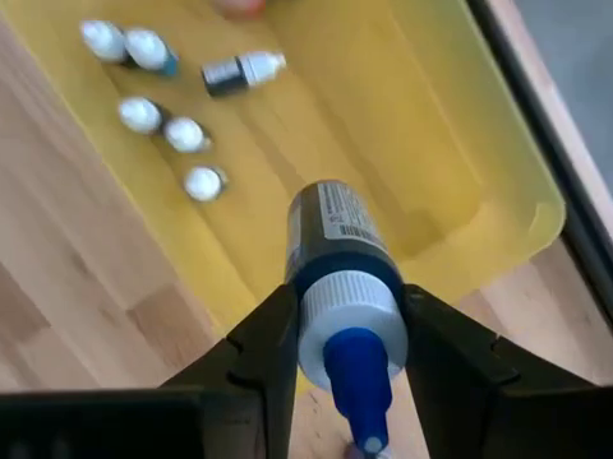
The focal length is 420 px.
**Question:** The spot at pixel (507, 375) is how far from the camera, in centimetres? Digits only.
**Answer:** 6.0

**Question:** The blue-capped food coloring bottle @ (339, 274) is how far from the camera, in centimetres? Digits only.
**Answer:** 10.7

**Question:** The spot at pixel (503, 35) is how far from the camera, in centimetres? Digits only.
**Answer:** 24.8

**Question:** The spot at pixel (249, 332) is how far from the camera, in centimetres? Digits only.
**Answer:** 7.6

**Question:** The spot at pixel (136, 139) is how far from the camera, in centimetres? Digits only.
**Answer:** 26.2

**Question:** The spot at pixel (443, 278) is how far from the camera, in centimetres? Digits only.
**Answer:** 28.5

